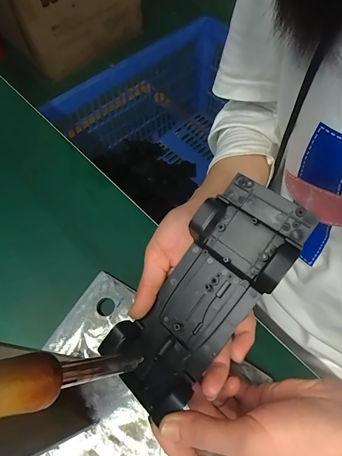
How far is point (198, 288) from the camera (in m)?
0.212
